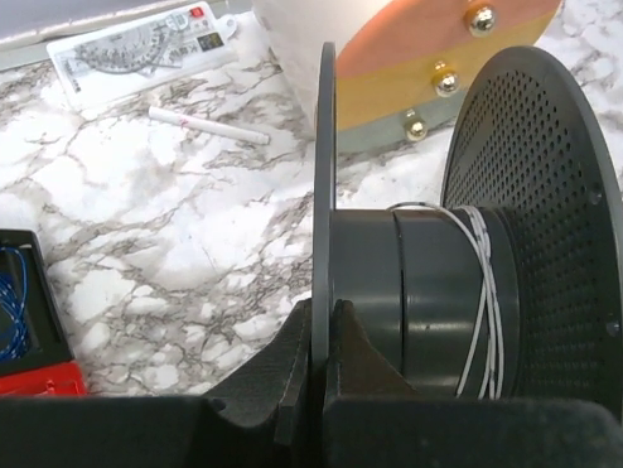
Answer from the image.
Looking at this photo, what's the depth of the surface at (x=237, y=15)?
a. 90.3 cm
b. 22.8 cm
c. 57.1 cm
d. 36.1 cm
c. 57.1 cm
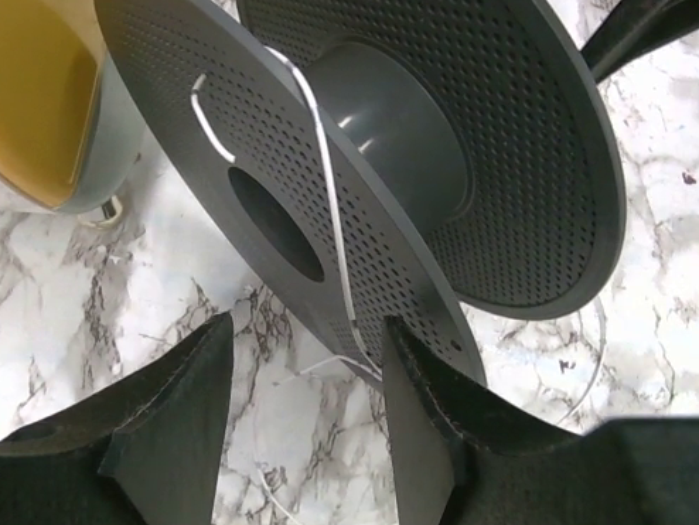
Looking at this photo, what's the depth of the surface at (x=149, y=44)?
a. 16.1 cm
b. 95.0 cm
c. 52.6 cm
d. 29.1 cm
a. 16.1 cm
